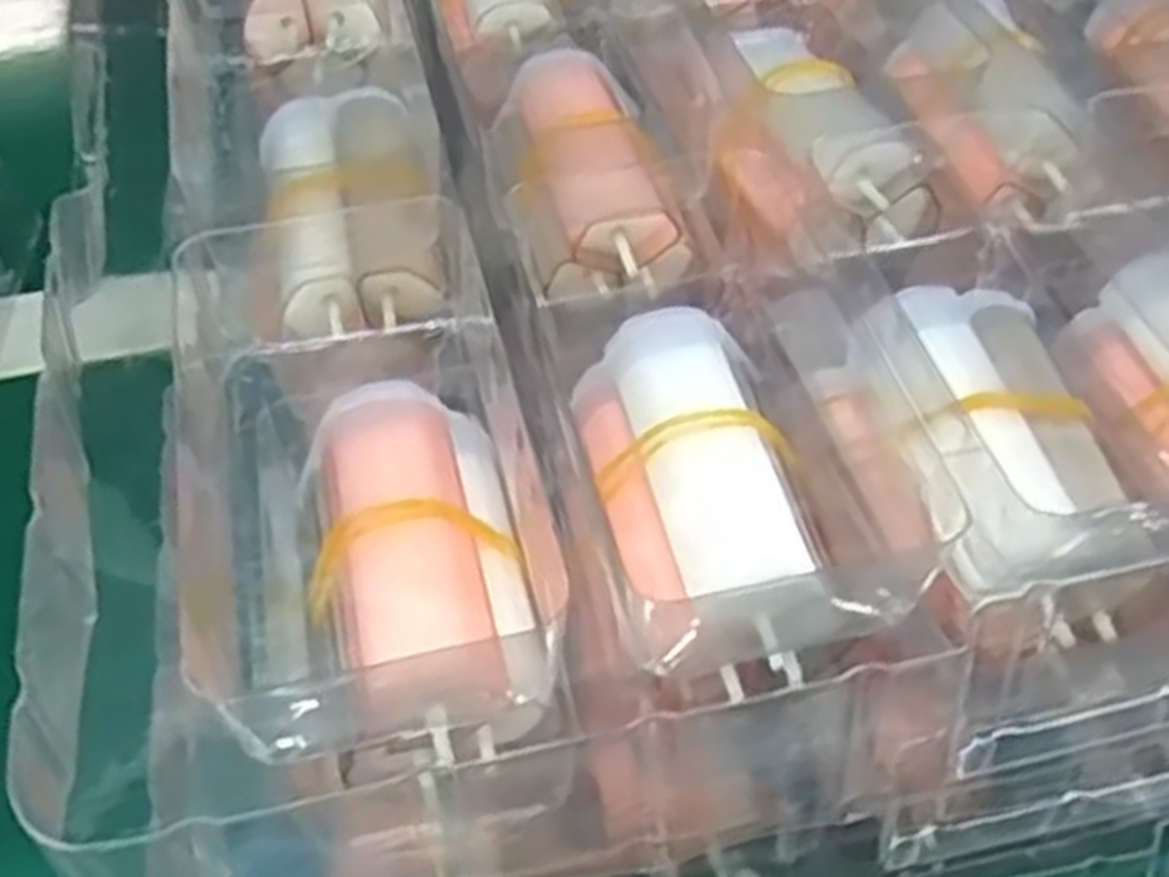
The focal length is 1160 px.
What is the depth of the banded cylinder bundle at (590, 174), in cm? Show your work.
Edges: (548, 51), (651, 293)
Actual size ≈ 6.0 cm
Size in the image = √((651 - 548)² + (293 - 51)²) = 263 px
Distance from the camera = focal length · actual size / size in the image = 1160 · 6.0 / 263 = 26.5 cm
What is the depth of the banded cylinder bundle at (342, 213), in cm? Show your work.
Edges: (342, 92), (378, 329)
Actual size ≈ 5.2 cm
Size in the image = √((378 - 342)² + (329 - 92)²) = 240 px
Distance from the camera = focal length · actual size / size in the image = 1160 · 5.2 / 240 = 25.1 cm
